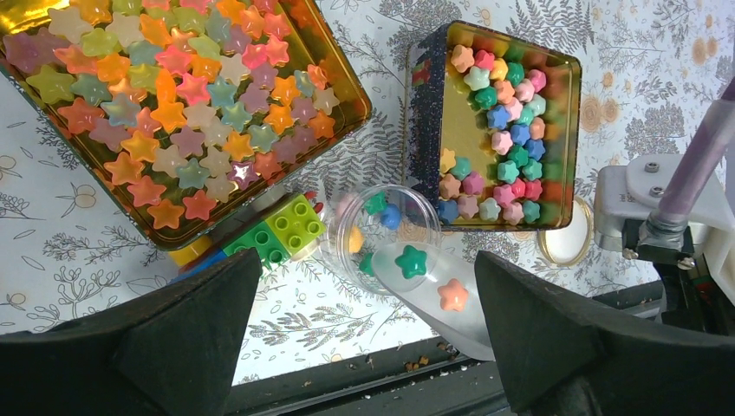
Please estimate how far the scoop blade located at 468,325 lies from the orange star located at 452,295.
2.2 cm

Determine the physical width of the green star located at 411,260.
2.2 cm

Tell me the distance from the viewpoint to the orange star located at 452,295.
24.4 cm

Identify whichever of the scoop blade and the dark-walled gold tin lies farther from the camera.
the dark-walled gold tin

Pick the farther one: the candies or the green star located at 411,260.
the candies

